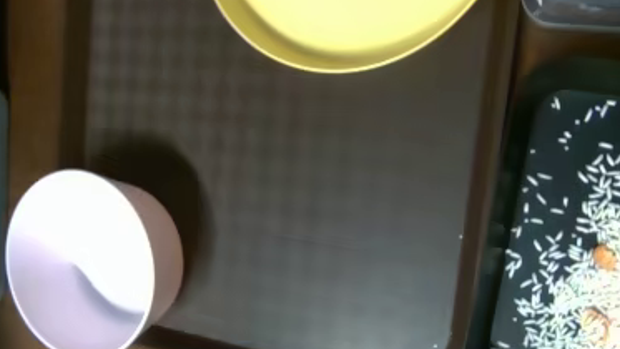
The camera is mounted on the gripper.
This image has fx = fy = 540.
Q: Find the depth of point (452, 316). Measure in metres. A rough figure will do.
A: 0.29 m
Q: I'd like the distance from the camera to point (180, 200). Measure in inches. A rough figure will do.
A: 14 in
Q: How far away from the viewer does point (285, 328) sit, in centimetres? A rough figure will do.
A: 33 cm
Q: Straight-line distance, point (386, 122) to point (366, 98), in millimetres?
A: 18 mm
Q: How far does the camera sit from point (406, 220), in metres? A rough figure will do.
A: 0.30 m
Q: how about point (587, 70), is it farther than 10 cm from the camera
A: Yes
